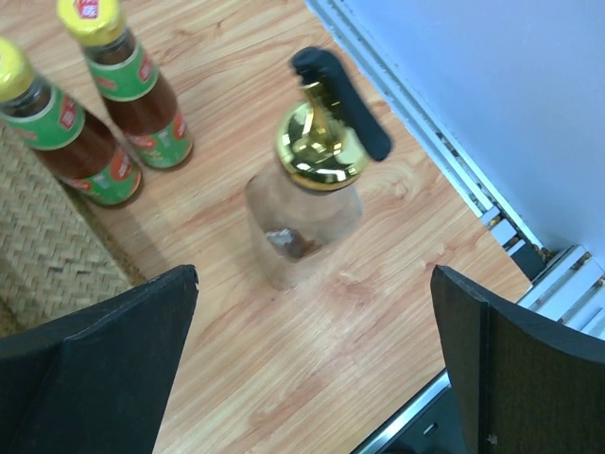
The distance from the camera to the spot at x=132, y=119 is 0.306 metres.
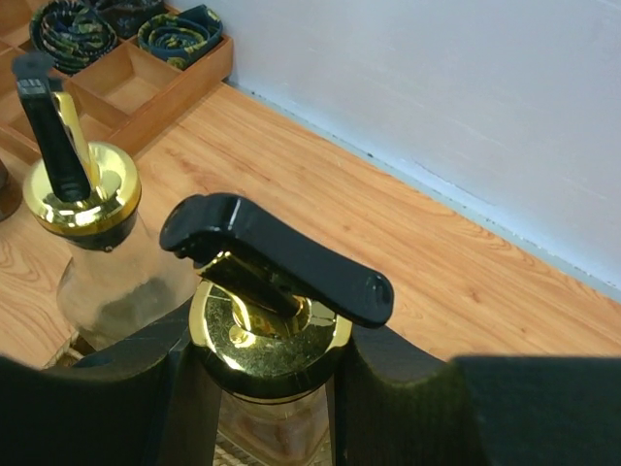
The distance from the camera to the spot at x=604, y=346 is 0.435 metres.
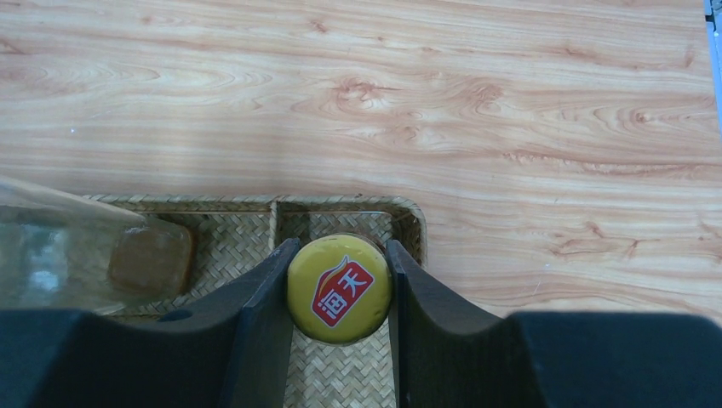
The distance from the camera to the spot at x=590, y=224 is 0.326 metres.
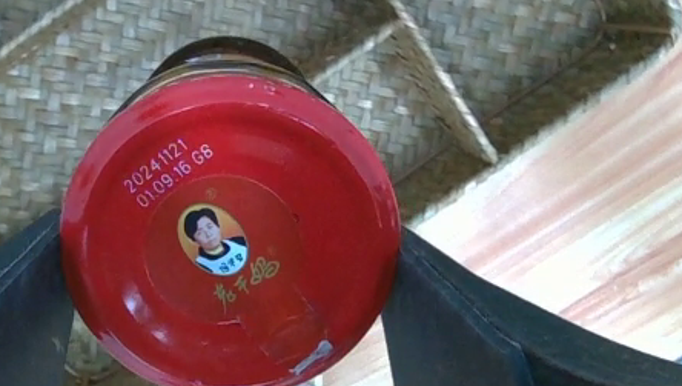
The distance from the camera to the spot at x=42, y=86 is 0.320 metres.
